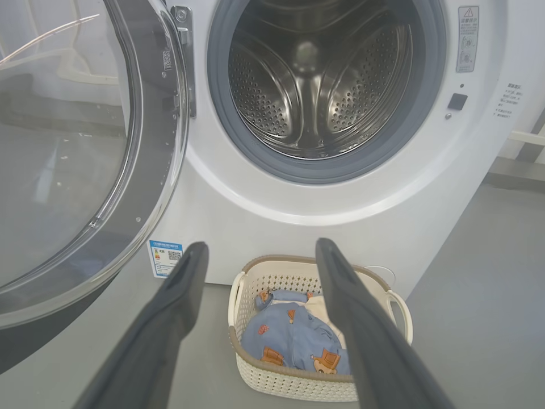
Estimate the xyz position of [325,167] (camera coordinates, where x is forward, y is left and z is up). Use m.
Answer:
(0.476, -0.088, 0.062)

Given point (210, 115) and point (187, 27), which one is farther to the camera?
point (210, 115)

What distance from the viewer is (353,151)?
0.47m

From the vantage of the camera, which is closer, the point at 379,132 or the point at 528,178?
the point at 379,132

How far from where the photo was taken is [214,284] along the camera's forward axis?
654 mm

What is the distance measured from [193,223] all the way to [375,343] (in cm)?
49.0

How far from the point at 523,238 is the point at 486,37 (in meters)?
0.86

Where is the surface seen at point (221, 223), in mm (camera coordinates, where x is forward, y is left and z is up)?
(528, 96, -36)

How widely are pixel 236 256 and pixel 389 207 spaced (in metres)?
0.30

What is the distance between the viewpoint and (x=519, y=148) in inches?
51.73

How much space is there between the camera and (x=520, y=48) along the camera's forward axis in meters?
0.34

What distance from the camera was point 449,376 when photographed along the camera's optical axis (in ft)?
1.76

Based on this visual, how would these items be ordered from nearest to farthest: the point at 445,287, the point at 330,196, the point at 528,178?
the point at 330,196 < the point at 445,287 < the point at 528,178

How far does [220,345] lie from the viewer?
546 millimetres

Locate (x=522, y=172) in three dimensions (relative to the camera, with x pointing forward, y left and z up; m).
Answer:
(1.249, -1.115, 0.140)

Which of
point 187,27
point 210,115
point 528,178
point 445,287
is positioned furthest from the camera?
point 528,178

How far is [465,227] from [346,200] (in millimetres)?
669

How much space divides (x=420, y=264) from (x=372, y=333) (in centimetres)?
57.3

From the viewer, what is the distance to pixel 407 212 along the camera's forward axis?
50.0 centimetres

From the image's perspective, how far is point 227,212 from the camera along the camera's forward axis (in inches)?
20.15

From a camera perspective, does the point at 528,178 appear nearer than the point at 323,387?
No

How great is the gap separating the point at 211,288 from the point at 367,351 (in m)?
0.61

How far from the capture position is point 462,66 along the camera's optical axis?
14.64 inches
